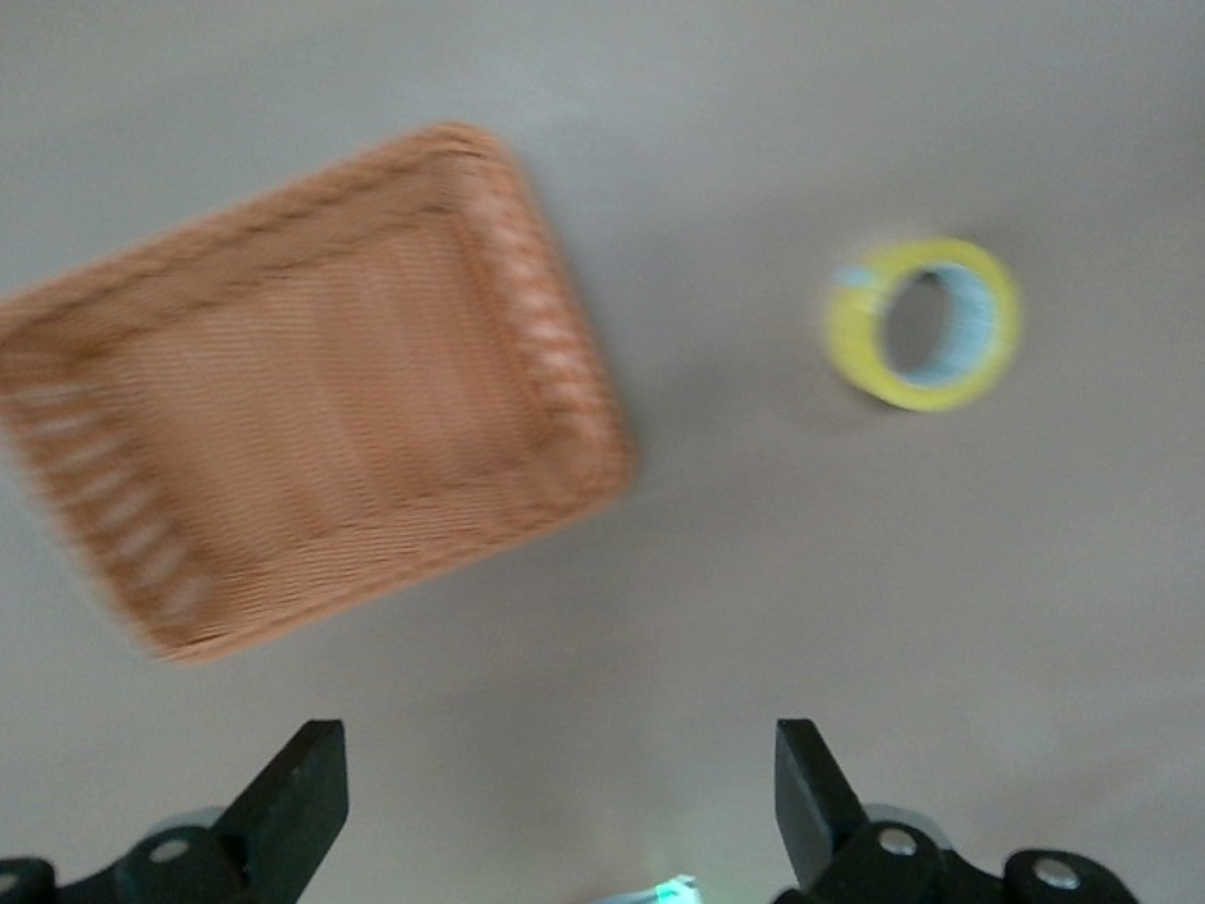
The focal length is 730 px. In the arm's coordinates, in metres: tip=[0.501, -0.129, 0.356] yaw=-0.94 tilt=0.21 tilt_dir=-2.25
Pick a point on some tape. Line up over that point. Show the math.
Tape: at (976, 347)
Spot straight below the gripper: (562, 412)
Error right in the picture ≈ 0.282 m
Error up in the picture ≈ 0.032 m
Picture right, in the arm's axes = (cos(yaw), sin(yaw)) = (cos(-0.94), sin(-0.94)) = (0.590, -0.808)
Picture up, in the arm's axes = (-sin(yaw), cos(yaw)) = (0.808, 0.590)
Move = error right · picture right + error up · picture up = 0.282 · (0.590, -0.808) + 0.032 · (0.808, 0.590) = (0.192, -0.209) m
Target = tip + move = (0.501, -0.129) + (0.192, -0.209) = (0.693, -0.338) m
Distance to move = √(0.192² + (-0.209)²) = 0.284 m
Lined up already (within 0.02 m)? 0.284 ≥ 0.02, so no
